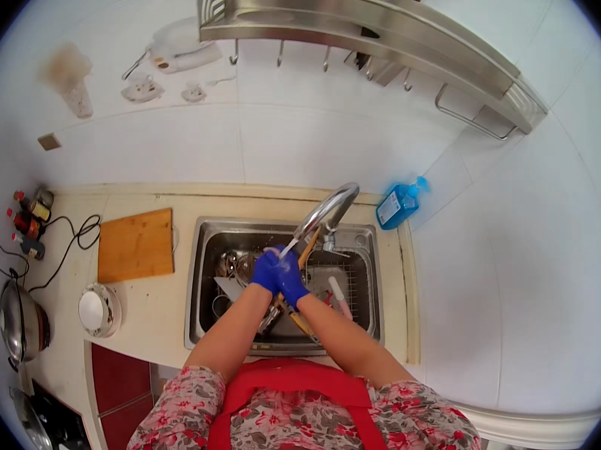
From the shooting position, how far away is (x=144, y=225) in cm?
66.1

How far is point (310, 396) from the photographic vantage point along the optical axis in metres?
0.235

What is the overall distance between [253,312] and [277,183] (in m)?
0.457

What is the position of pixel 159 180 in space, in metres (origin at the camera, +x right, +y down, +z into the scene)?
(-0.499, -0.159, 0.703)

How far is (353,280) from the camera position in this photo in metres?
0.806

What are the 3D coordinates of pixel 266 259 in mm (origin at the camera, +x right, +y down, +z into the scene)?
(-74, 75, 501)

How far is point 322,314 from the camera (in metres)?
0.421

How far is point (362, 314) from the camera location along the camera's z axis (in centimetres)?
72.8

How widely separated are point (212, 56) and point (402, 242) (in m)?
0.789

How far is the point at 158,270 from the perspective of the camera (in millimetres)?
622

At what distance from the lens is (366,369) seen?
1.059 feet

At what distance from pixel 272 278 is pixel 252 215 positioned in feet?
1.074

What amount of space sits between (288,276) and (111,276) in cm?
62.9

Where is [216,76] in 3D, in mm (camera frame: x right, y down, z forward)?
(-168, -297, 369)

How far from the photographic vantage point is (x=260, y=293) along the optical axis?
0.449 meters

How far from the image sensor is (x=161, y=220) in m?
0.685

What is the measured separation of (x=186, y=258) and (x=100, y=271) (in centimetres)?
36.1

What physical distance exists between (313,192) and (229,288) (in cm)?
44.3
